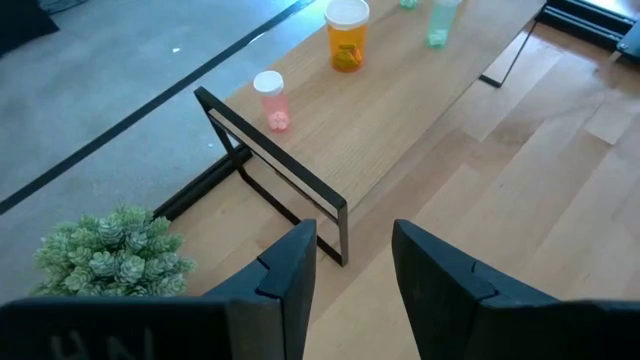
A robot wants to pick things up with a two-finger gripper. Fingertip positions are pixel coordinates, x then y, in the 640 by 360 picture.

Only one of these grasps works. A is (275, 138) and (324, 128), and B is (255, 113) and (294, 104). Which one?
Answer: B

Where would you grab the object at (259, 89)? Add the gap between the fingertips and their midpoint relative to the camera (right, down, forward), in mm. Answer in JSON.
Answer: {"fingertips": [[250, 109], [296, 98]], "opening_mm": 46, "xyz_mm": [-47, -77, 314]}

